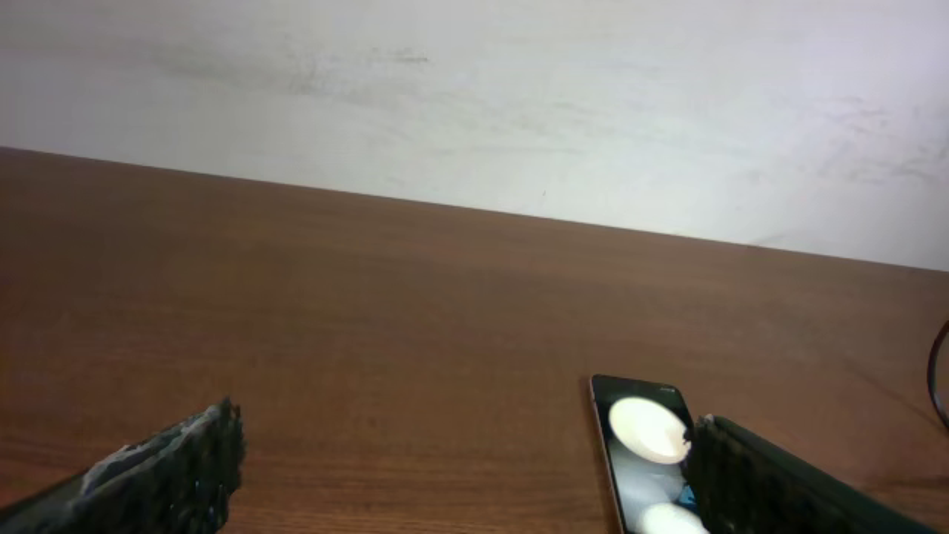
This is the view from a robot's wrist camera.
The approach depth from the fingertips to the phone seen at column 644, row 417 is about 0.186 meters.
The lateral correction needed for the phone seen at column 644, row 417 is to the right.
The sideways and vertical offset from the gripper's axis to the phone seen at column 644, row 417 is 0.119 meters right and 0.170 meters down.
